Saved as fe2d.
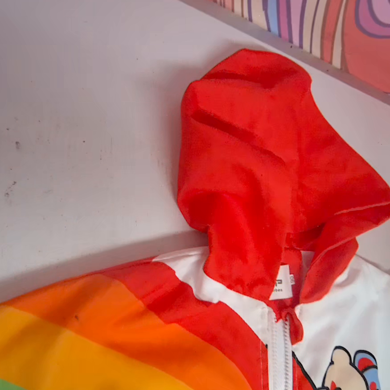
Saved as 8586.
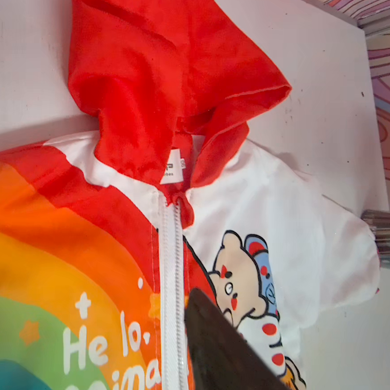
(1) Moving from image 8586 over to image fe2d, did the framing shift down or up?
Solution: up
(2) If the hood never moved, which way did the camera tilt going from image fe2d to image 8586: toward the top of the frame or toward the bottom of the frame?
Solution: toward the bottom of the frame
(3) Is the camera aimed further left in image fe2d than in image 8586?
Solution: yes
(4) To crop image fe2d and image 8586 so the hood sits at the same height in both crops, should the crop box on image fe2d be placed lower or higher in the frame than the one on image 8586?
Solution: lower
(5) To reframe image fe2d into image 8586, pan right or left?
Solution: right
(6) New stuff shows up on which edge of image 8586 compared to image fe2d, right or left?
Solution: right
